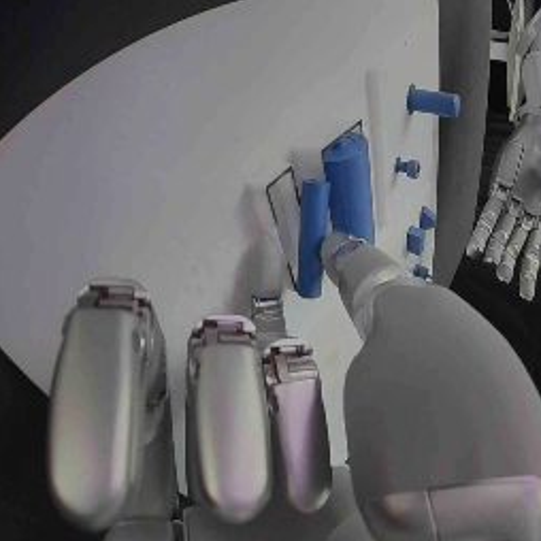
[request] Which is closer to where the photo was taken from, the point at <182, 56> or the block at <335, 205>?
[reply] point at <182, 56>
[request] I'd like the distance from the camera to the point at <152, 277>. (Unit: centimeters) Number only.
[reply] 11.7
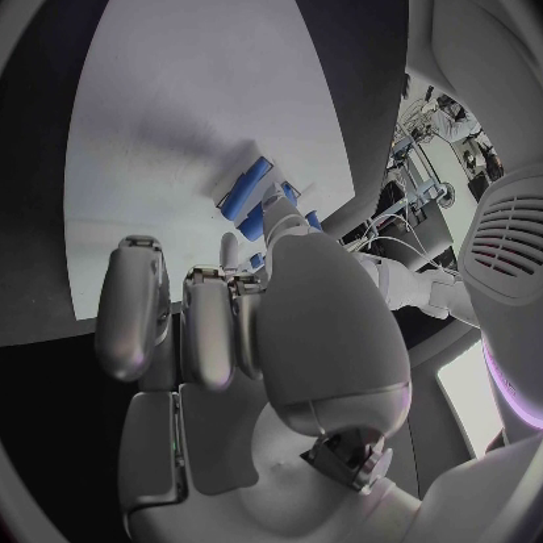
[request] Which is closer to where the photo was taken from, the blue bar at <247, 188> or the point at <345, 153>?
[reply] blue bar at <247, 188>
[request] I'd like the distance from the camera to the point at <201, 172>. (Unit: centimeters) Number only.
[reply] 12.2
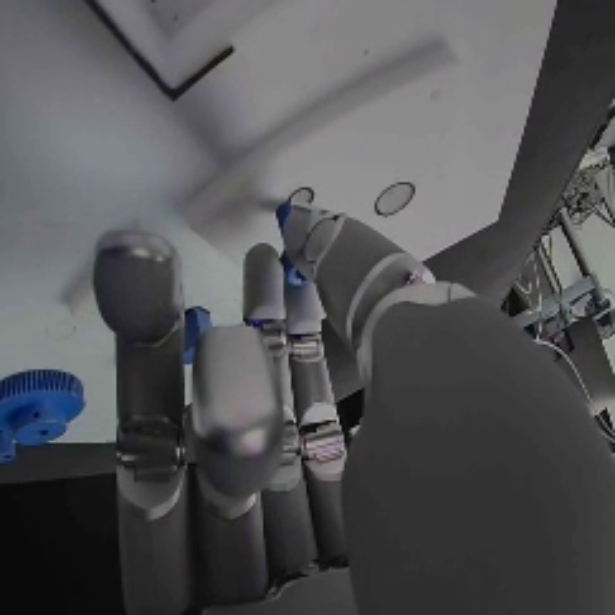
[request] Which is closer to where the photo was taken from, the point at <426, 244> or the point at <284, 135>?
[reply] point at <284, 135>
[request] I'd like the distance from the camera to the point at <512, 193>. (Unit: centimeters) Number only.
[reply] 22.0
